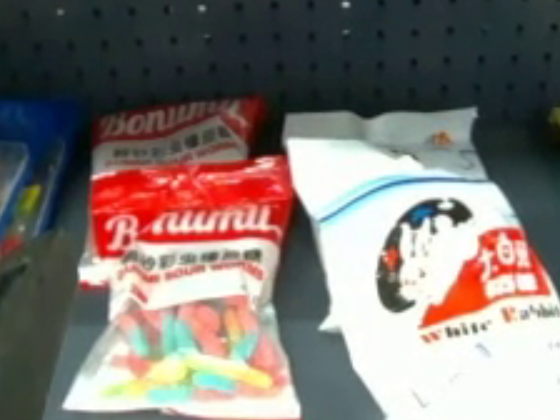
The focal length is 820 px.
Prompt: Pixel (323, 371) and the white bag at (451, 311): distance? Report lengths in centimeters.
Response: It's about 7.1cm.

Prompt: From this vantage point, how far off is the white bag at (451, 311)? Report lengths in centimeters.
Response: Looks like 39.0cm.

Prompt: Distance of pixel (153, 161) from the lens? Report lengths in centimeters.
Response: 51.1cm, roughly.

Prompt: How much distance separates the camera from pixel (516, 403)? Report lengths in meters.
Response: Pixel (516, 403) sits about 0.360m away.

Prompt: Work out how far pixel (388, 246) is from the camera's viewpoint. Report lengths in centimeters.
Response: I'd estimate 40.7cm.

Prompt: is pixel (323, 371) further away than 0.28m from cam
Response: yes

